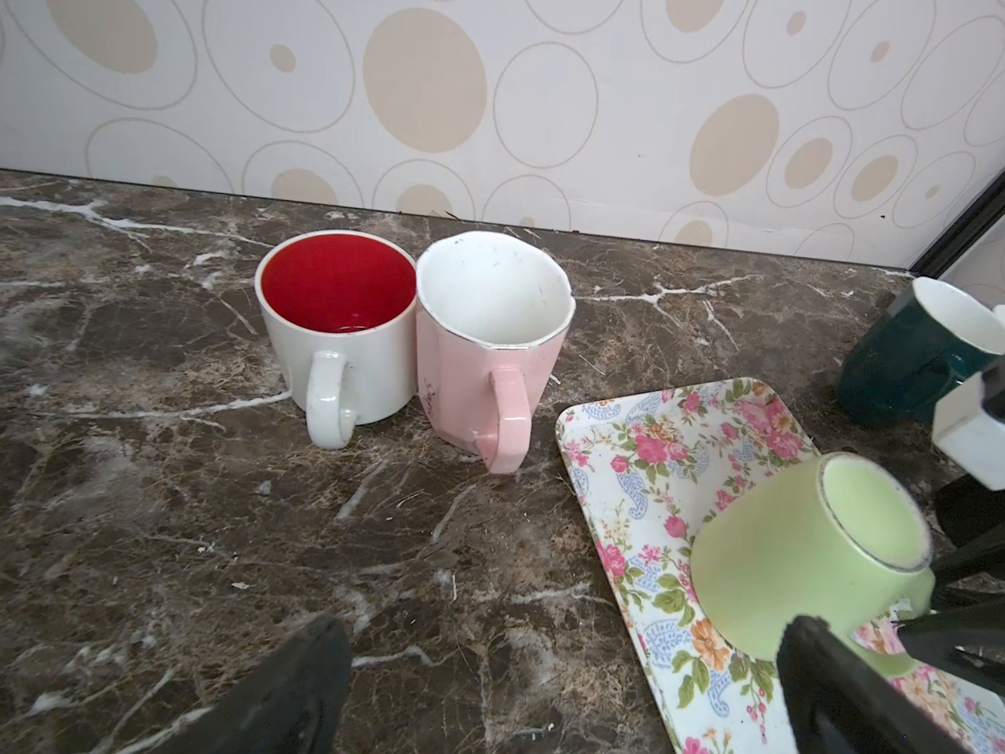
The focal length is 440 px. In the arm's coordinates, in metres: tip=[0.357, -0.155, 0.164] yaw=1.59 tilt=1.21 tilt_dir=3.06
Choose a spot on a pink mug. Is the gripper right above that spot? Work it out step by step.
Pink mug: pixel (491, 286)
Where the gripper would land: (481, 735)
Offset right in the picture ≈ -0.027 m, after correcting for the viewing angle (in raw pixels, the point is right of the landing spot)
Offset up in the picture ≈ 0.196 m
Picture right, in the arm's axes = (cos(yaw), sin(yaw)) = (cos(1.59), sin(1.59)) = (-0.019, 1.000)
Picture up, in the arm's axes = (-sin(yaw), cos(yaw)) = (-1.000, -0.019)
Move = offset right · picture right + offset up · picture up = -0.027 · (-0.019, 1.000) + 0.196 · (-1.000, -0.019) = (-0.195, -0.031) m
Target = tip + move = (0.357, -0.155) + (-0.195, -0.031) = (0.162, -0.186) m
Length of the move = √((-0.195)² + (-0.031)²) = 0.197 m
Lined up (within 0.02 m)? 0.197 ≥ 0.02, so no
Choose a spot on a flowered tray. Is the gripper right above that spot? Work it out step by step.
Flowered tray: pixel (662, 453)
Where the gripper would land: (481, 735)
Offset right in the picture ≈ 0.115 m
Offset up in the picture ≈ 0.162 m
Picture right, in the arm's axes = (cos(yaw), sin(yaw)) = (cos(1.59), sin(1.59)) = (-0.019, 1.000)
Picture up, in the arm's axes = (-sin(yaw), cos(yaw)) = (-1.000, -0.019)
Move = offset right · picture right + offset up · picture up = 0.115 · (-0.019, 1.000) + 0.162 · (-1.000, -0.019) = (-0.164, 0.112) m
Target = tip + move = (0.357, -0.155) + (-0.164, 0.112) = (0.193, -0.043) m
Length of the move = √((-0.164)² + 0.112²) = 0.199 m
Lined up (within 0.02 m)? 0.199 ≥ 0.02, so no
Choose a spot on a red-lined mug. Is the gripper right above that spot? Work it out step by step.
Red-lined mug: pixel (334, 281)
Where the gripper would land: (481, 735)
Offset right in the picture ≈ -0.126 m
Offset up in the picture ≈ 0.210 m
Picture right, in the arm's axes = (cos(yaw), sin(yaw)) = (cos(1.59), sin(1.59)) = (-0.019, 1.000)
Picture up, in the arm's axes = (-sin(yaw), cos(yaw)) = (-1.000, -0.019)
Move = offset right · picture right + offset up · picture up = -0.126 · (-0.019, 1.000) + 0.210 · (-1.000, -0.019) = (-0.208, -0.130) m
Target = tip + move = (0.357, -0.155) + (-0.208, -0.130) = (0.149, -0.285) m
Length of the move = √((-0.208)² + (-0.130)²) = 0.245 m
Lined up (within 0.02 m)? 0.245 ≥ 0.02, so no
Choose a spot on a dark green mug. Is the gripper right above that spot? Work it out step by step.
Dark green mug: pixel (938, 336)
Where the gripper would land: (481, 735)
Offset right in the picture ≈ 0.303 m
Offset up in the picture ≈ 0.223 m
Picture right, in the arm's axes = (cos(yaw), sin(yaw)) = (cos(1.59), sin(1.59)) = (-0.019, 1.000)
Picture up, in the arm's axes = (-sin(yaw), cos(yaw)) = (-1.000, -0.019)
Move = offset right · picture right + offset up · picture up = 0.303 · (-0.019, 1.000) + 0.223 · (-1.000, -0.019) = (-0.229, 0.299) m
Target = tip + move = (0.357, -0.155) + (-0.229, 0.299) = (0.128, 0.144) m
Length of the move = √((-0.229)² + 0.299²) = 0.377 m
Lined up (within 0.02 m)? 0.377 ≥ 0.02, so no
